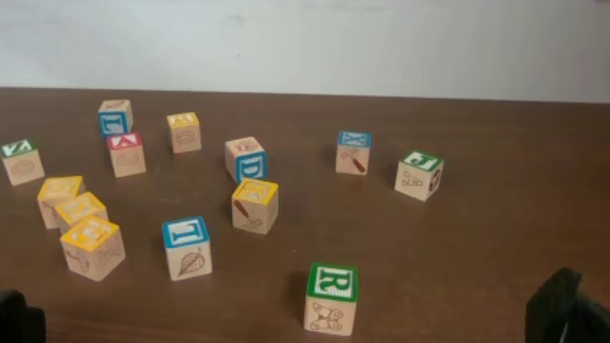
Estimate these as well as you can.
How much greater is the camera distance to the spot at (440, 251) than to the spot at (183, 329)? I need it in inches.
3.2 in
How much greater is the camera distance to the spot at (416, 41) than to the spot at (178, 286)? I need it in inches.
11.0 in
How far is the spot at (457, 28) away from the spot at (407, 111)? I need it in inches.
4.9 in
